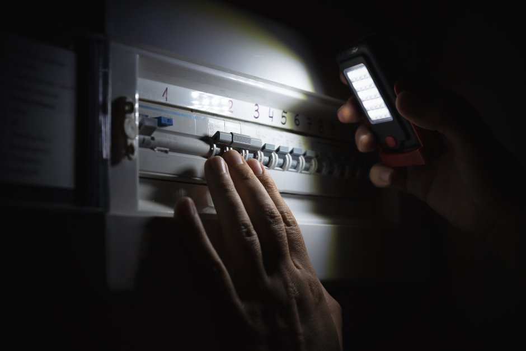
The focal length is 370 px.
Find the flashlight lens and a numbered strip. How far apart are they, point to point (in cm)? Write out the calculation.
Flashlight lens: pixel (368, 94), depth ~ 33.5 cm
Numbered strip: pixel (235, 108), depth ~ 31.3 cm
Difference in the image plane ~ 12.0 cm
Depth difference = 33.5 - 31.3 = 2.2 cm
Distance = sqrt(difference in the image plane**2 + depth difference**2) = sqrt(12.0**2 + 2.2**2) = 12.2 cm
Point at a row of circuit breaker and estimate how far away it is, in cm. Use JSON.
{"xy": [244, 150], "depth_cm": 30.8}
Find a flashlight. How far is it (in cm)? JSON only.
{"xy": [380, 105], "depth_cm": 33.6}
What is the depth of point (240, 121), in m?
0.318
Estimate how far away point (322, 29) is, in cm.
35.3
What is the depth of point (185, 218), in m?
0.234
